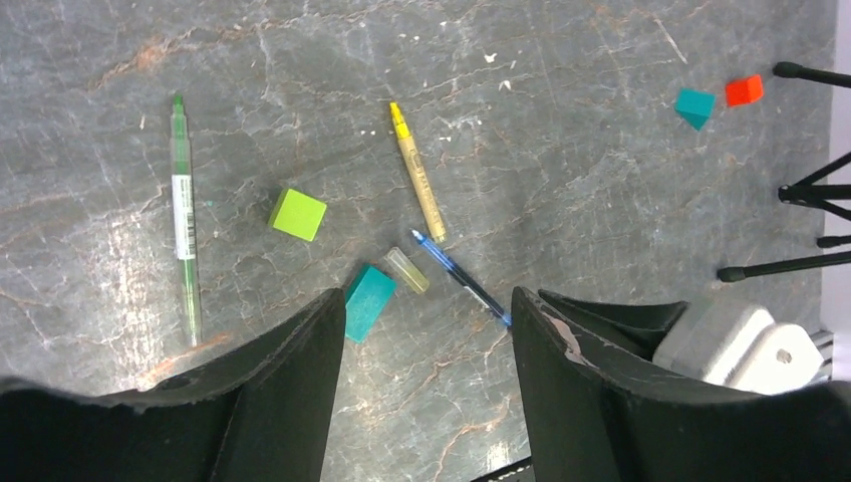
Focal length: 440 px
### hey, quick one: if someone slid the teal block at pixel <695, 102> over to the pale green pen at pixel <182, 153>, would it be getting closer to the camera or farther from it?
Closer.

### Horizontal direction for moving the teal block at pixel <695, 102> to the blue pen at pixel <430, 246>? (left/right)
Left.

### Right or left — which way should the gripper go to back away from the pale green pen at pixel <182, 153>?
Right.

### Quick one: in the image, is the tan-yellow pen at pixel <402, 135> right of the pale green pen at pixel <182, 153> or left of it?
Right.

